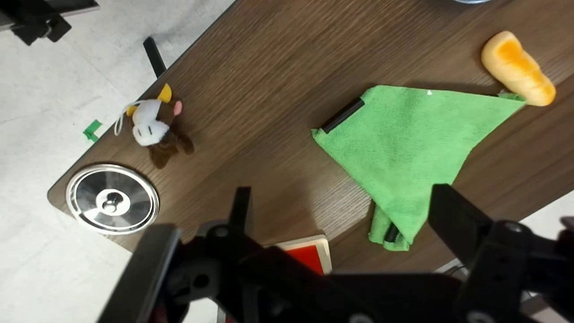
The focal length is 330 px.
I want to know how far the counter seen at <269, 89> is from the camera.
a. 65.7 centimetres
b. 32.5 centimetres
b
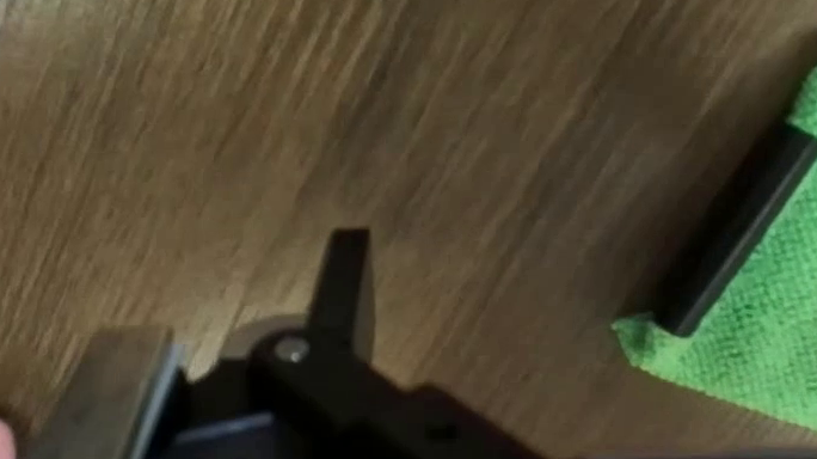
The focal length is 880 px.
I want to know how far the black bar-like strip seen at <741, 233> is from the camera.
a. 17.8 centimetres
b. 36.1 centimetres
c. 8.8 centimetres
a
